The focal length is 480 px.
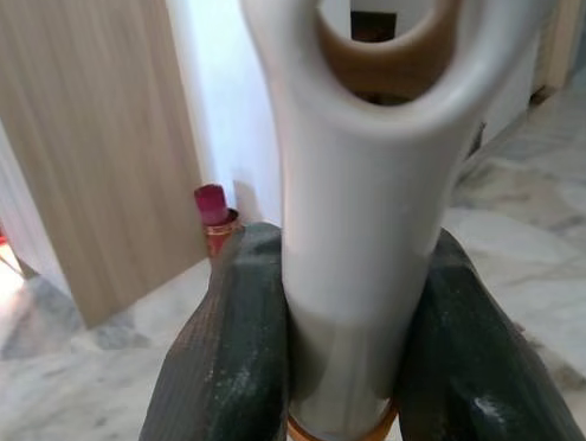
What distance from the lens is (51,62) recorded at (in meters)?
0.99

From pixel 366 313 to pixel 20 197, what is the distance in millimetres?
1235

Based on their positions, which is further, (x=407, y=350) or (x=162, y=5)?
(x=162, y=5)

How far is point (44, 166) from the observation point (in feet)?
3.43

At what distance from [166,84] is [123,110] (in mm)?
131

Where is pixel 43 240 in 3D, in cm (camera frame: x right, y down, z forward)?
(-58.4, 4.5, 114.2)

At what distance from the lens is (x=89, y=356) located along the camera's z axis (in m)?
1.16

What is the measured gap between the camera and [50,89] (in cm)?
100.9

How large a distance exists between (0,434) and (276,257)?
46.03 inches

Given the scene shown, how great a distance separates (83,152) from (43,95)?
0.15 meters

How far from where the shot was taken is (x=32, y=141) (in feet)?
3.32

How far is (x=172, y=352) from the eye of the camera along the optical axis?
0.07m

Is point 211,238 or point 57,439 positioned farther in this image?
point 211,238

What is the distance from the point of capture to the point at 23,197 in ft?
3.62

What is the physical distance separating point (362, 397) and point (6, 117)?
1.09 m

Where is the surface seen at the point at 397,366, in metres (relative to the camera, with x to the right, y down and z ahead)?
(0.016, 0.023, 0.075)

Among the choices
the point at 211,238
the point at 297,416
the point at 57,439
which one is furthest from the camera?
the point at 211,238

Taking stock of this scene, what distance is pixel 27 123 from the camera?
996 millimetres

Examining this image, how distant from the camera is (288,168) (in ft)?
0.20

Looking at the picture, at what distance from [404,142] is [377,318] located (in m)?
0.02

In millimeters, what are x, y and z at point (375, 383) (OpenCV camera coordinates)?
(13, 26, 76)

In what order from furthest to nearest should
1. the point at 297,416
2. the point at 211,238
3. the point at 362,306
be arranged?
1. the point at 211,238
2. the point at 297,416
3. the point at 362,306

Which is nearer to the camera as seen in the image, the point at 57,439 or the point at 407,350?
the point at 407,350
